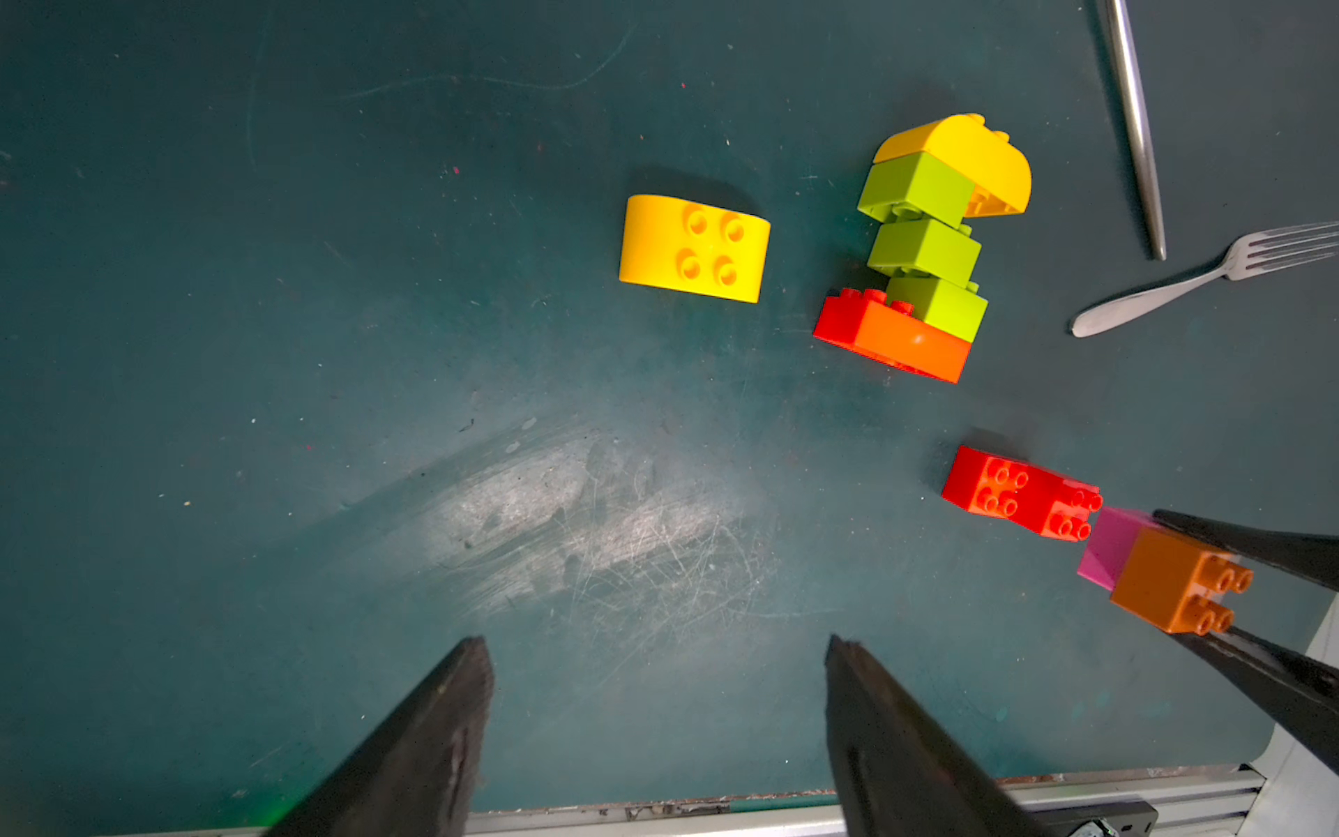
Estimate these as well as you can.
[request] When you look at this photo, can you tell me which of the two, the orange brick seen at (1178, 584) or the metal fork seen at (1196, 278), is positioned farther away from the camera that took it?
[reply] The metal fork
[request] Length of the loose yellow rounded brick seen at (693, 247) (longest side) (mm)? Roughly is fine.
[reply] Roughly 59 mm
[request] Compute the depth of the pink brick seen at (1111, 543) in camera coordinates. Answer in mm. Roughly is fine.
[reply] Roughly 210 mm
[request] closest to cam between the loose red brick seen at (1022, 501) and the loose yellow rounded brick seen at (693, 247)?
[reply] The loose yellow rounded brick
